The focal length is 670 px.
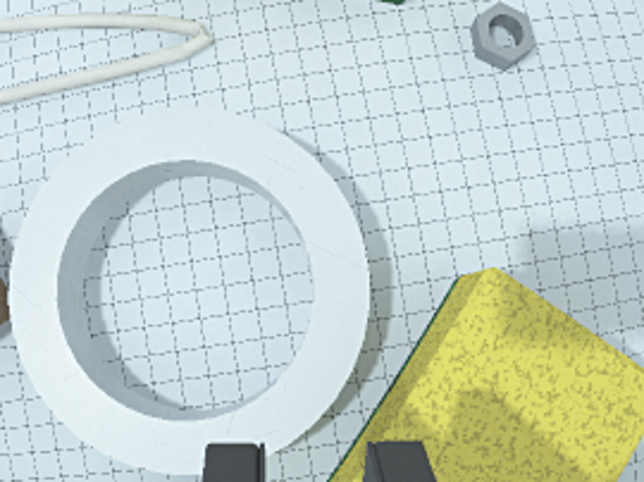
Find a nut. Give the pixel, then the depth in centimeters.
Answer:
[506, 22], 22.1 centimeters

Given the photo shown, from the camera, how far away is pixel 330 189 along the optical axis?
7.60 inches

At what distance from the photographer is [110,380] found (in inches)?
7.88

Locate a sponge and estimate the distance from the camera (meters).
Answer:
(494,447), 0.171 meters

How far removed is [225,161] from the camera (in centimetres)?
19.3

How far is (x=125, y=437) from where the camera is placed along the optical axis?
183mm

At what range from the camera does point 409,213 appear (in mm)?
217
